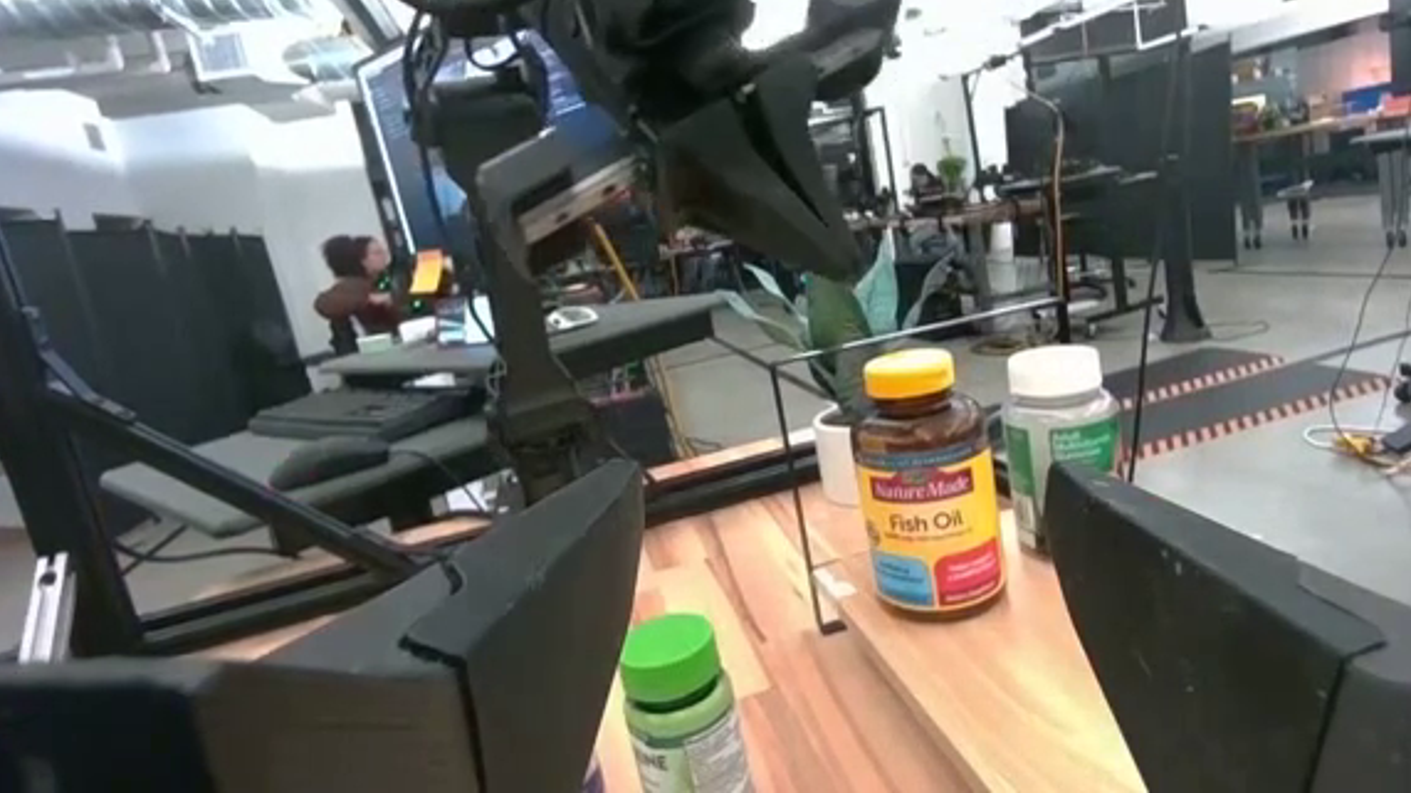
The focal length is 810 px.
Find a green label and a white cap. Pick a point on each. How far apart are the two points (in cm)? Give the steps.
Green label: at (1076, 443), depth ~ 43.9 cm
White cap: at (1056, 371), depth ~ 44.3 cm
Difference in the image plane ~ 4.0 cm
Depth difference = 44.3 - 43.9 = 0.4 cm
Distance = sqrt(difference in the image plane**2 + depth difference**2) = sqrt(4.0**2 + 0.4**2) = 4.0 cm
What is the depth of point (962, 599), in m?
0.41
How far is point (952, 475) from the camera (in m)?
0.40
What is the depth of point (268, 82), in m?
4.22
